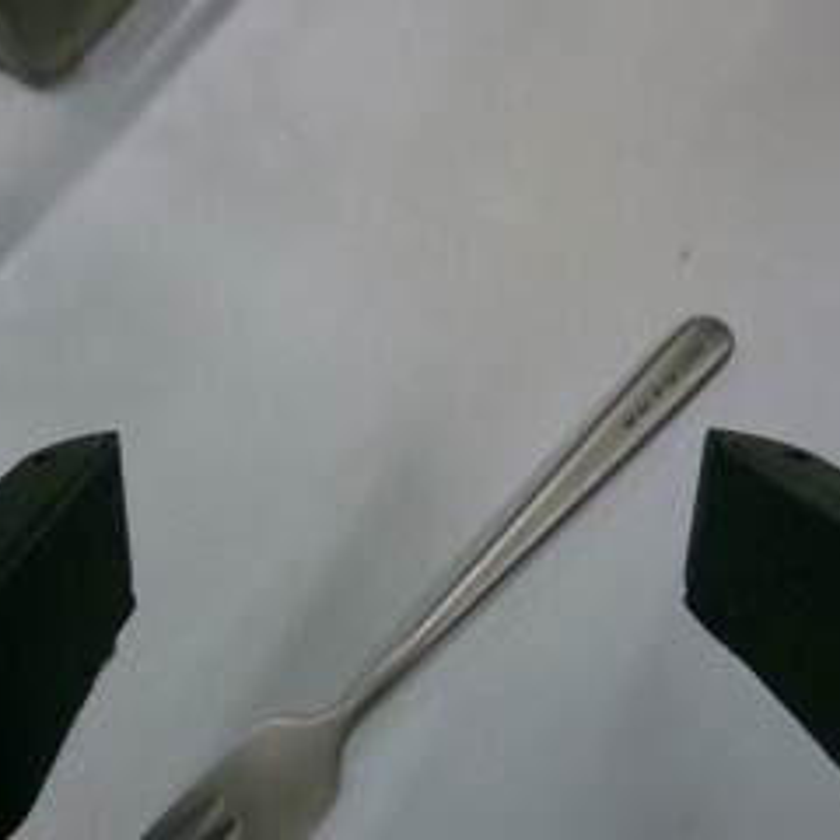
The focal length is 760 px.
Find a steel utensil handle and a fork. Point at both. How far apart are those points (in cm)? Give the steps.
Steel utensil handle: at (691, 355), depth ≈ 18.2 cm
Fork: at (264, 796), depth ≈ 15.4 cm
Gap in the image plane ≈ 13.6 cm
Depth gap = 18.2 − 15.4 = 2.8 cm
Distance = √(gap in the image plane² + depth gap²) = √(13.6² + 2.8²) = 13.9 cm
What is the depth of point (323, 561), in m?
0.171
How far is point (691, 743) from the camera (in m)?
0.159
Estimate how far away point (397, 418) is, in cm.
18.0
